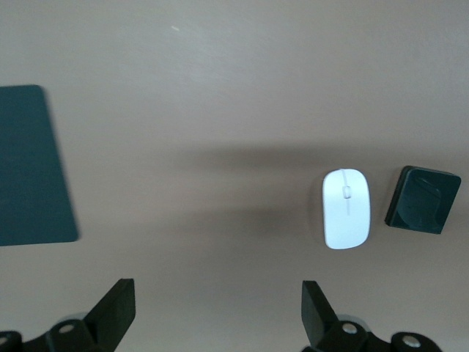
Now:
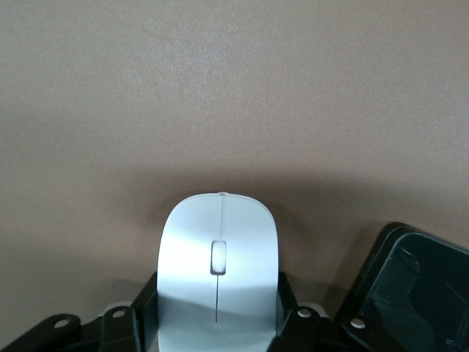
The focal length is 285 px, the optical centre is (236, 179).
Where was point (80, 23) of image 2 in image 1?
[280, 110]
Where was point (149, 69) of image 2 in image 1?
[307, 121]
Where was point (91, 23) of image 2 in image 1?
[284, 109]
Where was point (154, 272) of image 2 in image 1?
[316, 198]
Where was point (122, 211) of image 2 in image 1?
[301, 177]
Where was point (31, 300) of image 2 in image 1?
[266, 221]
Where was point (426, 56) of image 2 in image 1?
[411, 93]
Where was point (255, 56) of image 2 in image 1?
[346, 107]
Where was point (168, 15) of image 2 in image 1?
[312, 100]
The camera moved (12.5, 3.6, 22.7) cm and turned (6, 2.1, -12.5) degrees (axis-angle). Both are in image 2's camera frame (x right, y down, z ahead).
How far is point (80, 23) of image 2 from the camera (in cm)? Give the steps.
Match in image 1: (280, 110)
Lens distortion: small
Corrected for the turn = (280, 110) rotated by (-6, -2.1, 12.5) degrees = (279, 151)
Disparity in x = 279 - 80 = 199 px
Pixels from centre = 279 - 236 = 43 px
Depth = (focal length * move right - pixels from centre * move ahead) / disparity = (285 * 12.5 - 43 * 22.7) / 199 = (3562.5 - 976.1) / 199 = 2586.4 / 199 = 13.0 cm
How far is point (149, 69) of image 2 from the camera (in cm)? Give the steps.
Match in image 1: (307, 121)
Lens distortion: small
Corrected for the turn = (307, 121) rotated by (-6, -2.1, 12.5) degrees = (303, 167)
Disparity in x = 303 - 149 = 154 px
Pixels from centre = 303 - 236 = 67 px
Depth = (focal length * move right - pixels from centre * move ahead) / disparity = (285 * 12.5 - 67 * 22.7) / 154 = (3562.5 - 1520.9) / 154 = 2041.6 / 154 = 13.3 cm
